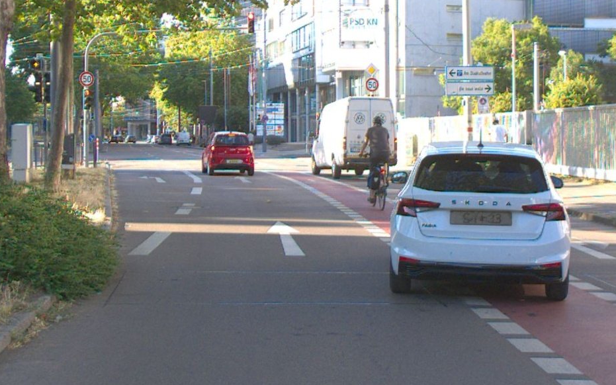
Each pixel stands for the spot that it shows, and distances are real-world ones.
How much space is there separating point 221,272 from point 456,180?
3.15m

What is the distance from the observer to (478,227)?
956cm

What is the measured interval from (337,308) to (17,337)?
2813 millimetres

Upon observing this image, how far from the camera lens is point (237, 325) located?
8.53 meters

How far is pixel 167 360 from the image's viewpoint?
7.30 meters

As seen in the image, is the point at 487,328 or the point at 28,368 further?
the point at 487,328

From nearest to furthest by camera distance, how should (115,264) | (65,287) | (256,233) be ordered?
(65,287)
(115,264)
(256,233)

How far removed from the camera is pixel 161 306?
9456 mm

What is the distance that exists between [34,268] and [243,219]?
8.85 meters

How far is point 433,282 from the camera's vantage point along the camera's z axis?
34.6 feet

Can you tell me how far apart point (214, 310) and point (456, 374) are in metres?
2.83

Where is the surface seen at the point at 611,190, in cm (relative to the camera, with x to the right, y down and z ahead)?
(716, -6, 2521)

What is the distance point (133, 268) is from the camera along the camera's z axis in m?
11.8

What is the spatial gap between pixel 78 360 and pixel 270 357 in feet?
4.21

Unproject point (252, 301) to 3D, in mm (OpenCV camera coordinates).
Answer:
(-505, 942, 9730)

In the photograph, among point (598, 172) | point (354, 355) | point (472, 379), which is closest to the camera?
point (472, 379)

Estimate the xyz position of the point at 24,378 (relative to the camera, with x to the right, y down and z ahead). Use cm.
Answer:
(-176, 110, 673)

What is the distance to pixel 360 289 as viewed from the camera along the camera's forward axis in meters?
10.5

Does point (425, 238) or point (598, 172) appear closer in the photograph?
point (425, 238)

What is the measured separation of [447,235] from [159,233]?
7.07 meters

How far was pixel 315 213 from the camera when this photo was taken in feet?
65.0

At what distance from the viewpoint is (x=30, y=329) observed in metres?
8.16

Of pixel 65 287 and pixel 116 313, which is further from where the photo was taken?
pixel 65 287
